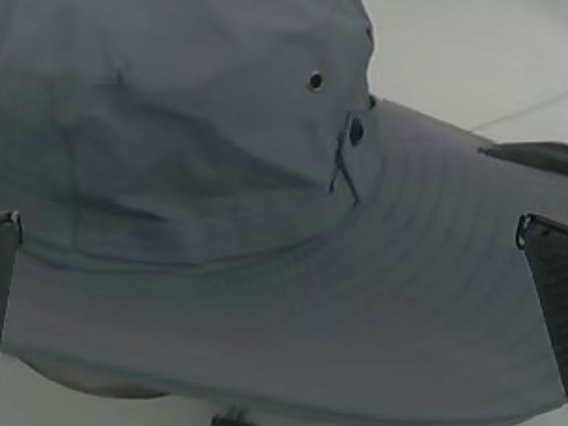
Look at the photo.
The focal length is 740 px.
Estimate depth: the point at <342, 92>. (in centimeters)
I'd say 25.2 cm.

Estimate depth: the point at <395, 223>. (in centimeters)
I'd say 27.0 cm.

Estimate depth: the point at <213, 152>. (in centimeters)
I'd say 23.1 cm.

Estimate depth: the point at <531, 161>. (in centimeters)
I'd say 35.9 cm.

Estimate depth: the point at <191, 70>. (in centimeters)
I'd say 22.0 cm.

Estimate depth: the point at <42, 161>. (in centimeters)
I'd say 22.6 cm.

